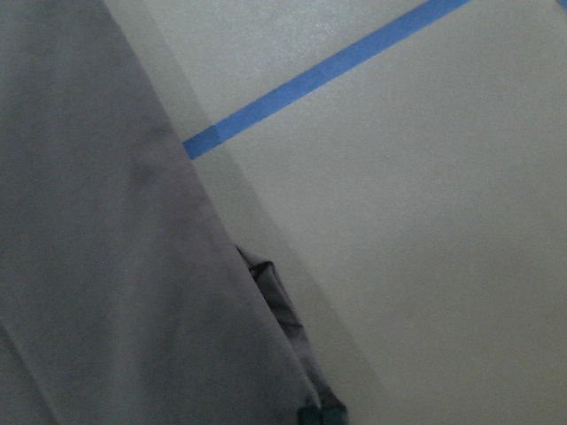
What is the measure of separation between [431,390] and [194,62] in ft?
0.601

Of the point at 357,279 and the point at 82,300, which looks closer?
the point at 357,279

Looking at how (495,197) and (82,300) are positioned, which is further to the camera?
(82,300)

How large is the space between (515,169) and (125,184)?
17.5 cm

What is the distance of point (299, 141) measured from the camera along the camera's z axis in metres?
0.188

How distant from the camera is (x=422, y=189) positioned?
17.7 cm

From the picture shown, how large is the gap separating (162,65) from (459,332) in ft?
0.605

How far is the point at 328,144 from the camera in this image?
0.186 m

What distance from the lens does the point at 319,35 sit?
194 mm

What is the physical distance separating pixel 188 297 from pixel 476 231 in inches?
5.02

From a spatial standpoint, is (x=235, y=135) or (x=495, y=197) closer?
(x=495, y=197)

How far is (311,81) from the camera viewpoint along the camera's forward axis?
191 millimetres

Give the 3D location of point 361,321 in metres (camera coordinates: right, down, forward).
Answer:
(0.032, 0.047, 0.173)

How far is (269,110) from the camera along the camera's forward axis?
0.633ft

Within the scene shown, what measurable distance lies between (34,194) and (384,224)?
17.3 centimetres

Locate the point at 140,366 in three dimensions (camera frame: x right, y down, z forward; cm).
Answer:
(-6.5, 7.0, 18.4)

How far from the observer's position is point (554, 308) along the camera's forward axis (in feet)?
0.530

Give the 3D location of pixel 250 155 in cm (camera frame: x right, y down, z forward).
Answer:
(-1.6, -2.6, 19.1)

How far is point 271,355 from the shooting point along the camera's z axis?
0.560ft

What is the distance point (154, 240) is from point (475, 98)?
0.515 feet

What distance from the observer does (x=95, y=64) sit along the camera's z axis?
20.7cm
